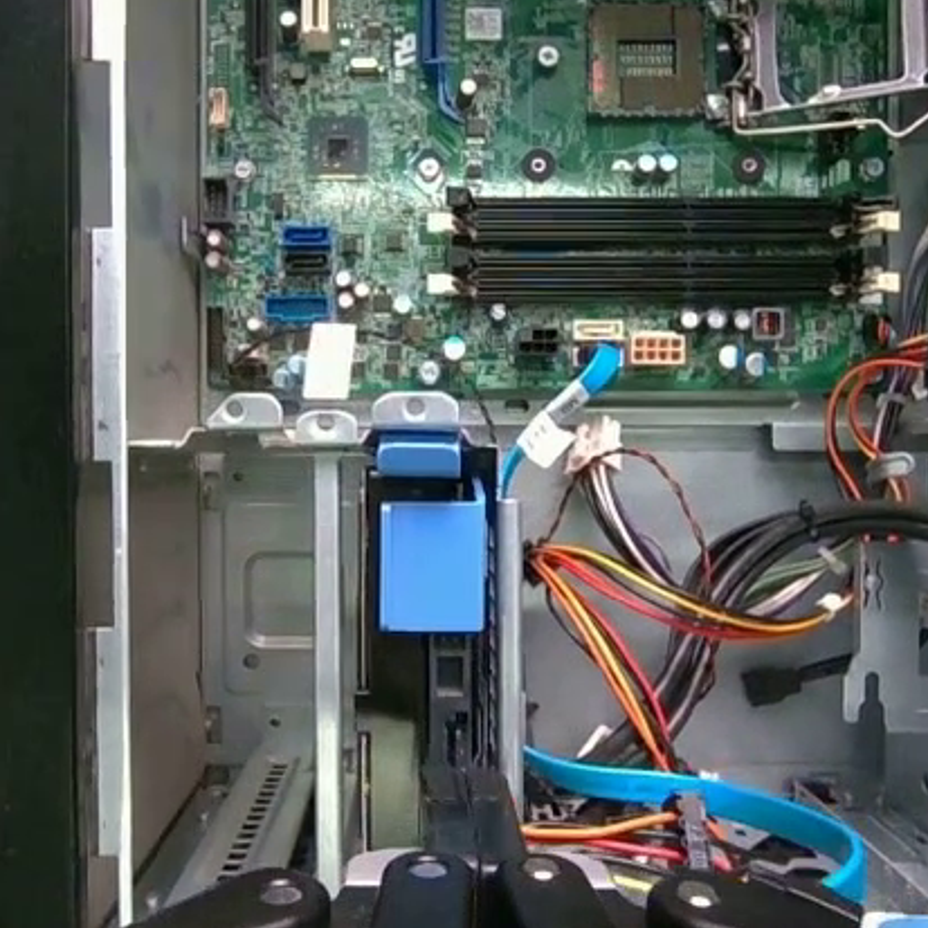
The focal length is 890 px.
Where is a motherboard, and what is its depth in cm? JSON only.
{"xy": [481, 158], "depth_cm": 32.5}
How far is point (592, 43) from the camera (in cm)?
32.2
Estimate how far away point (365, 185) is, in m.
0.33
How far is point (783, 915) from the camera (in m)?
0.10
